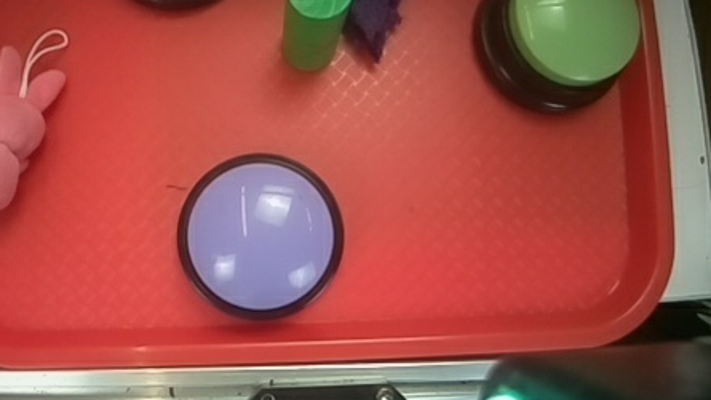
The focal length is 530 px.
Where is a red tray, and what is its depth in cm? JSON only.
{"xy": [470, 261], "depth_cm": 29.3}
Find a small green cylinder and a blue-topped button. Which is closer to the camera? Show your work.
Small green cylinder: pixel (317, 13), depth ≈ 23.2 cm
Blue-topped button: pixel (259, 234), depth ≈ 26.0 cm
Depths: 23.2 < 26.0
Closer: small green cylinder
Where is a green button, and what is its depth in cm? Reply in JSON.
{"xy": [568, 23], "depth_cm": 26.2}
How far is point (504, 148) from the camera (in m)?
0.295
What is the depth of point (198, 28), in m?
0.294
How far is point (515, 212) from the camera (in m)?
0.294
